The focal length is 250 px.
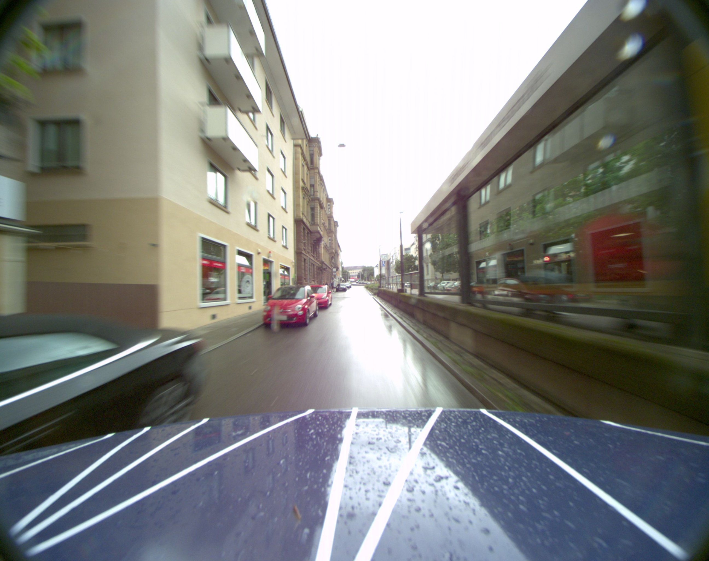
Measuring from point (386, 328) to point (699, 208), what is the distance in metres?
7.75

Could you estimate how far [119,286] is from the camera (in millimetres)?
6928

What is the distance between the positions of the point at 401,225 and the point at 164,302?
991 centimetres

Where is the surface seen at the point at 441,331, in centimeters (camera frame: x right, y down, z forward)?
(218, 123, 636)

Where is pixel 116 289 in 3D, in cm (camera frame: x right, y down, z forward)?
(-665, 18, 693)

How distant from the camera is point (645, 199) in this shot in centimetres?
190

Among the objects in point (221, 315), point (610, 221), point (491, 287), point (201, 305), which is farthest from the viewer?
point (221, 315)

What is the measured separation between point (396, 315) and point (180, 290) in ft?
27.2

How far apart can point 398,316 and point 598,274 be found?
8.89 metres

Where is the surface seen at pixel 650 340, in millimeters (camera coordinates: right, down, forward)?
(2231, 429, 1886)

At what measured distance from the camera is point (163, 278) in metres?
7.16

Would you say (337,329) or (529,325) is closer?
(529,325)

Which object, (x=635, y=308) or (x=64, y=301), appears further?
(x=64, y=301)

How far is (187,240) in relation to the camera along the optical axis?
818 centimetres

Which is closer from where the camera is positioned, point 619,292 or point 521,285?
point 619,292

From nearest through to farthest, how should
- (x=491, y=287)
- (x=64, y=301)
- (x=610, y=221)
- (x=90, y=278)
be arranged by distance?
(x=610, y=221) → (x=491, y=287) → (x=64, y=301) → (x=90, y=278)

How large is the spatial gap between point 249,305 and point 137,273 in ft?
19.4

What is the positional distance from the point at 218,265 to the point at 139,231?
3301 mm

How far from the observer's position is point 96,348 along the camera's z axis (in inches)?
81.2

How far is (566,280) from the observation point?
2703 millimetres

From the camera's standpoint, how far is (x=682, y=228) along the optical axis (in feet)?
5.39

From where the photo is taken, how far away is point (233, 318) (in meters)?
11.1

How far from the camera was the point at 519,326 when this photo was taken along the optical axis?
3.90 m
